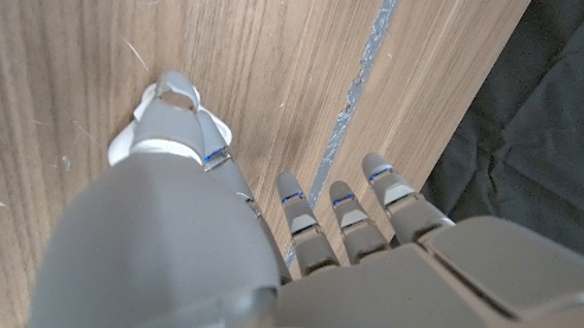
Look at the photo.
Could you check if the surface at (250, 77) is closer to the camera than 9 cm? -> No.
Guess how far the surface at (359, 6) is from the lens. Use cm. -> 23.1
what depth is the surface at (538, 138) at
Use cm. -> 40.1
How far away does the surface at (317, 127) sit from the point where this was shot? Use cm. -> 26.6
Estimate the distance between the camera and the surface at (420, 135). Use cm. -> 40.2
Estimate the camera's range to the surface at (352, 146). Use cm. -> 31.7
